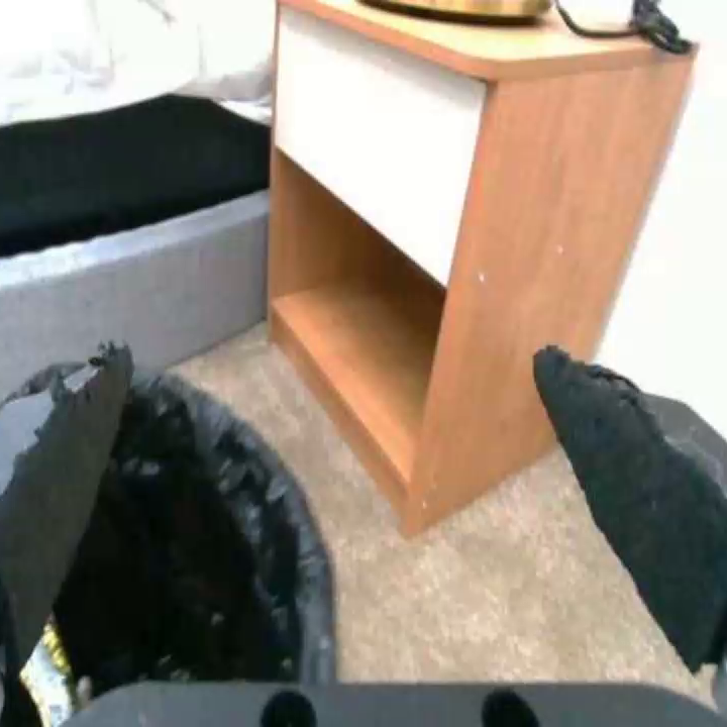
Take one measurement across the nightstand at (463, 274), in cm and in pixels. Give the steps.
Actual span ≈ 51.6 cm
Endpoints: (268, 257), (617, 289)
Apparent span = √((617 - 268)² + (289 - 257)²) = 350 px
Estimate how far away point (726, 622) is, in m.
0.075
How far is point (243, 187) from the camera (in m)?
0.832
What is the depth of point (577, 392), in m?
0.107
